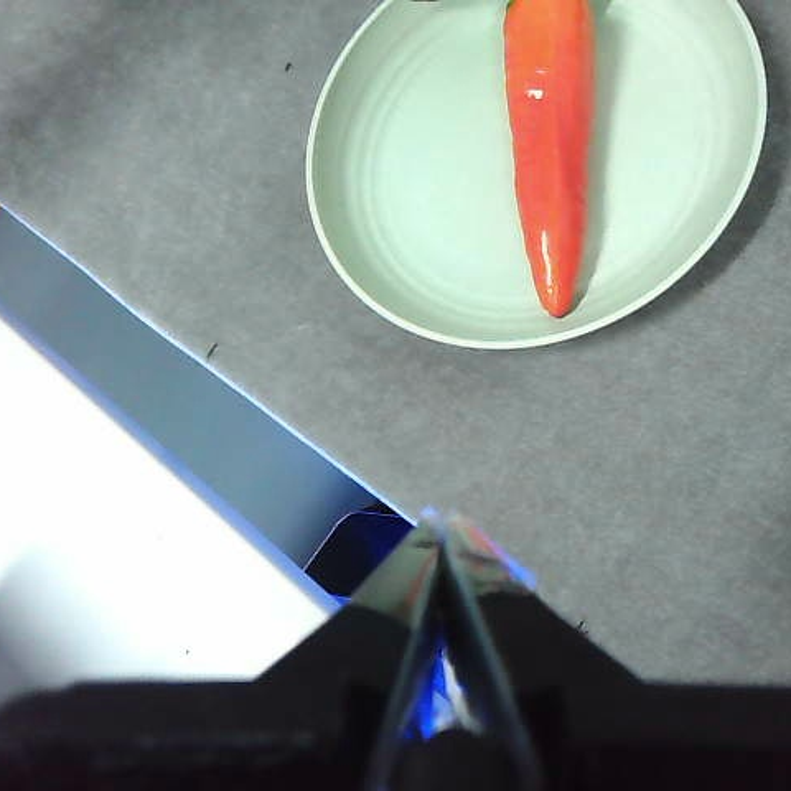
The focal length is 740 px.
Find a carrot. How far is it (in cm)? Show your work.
Pixel: (549, 33)
Endpoints: (514, 159), (587, 159)
Size in pixels = 587 - 514 = 73 px
Actual size ≈ 3.1 cm
Depth = focal length * actual size / size in pixels = 740 * 3.1 / 73 = 31.4 cm
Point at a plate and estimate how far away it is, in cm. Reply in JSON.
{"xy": [409, 165], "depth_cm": 36.2}
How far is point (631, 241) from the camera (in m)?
0.32
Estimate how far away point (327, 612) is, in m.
0.33
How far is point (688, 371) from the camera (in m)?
0.30
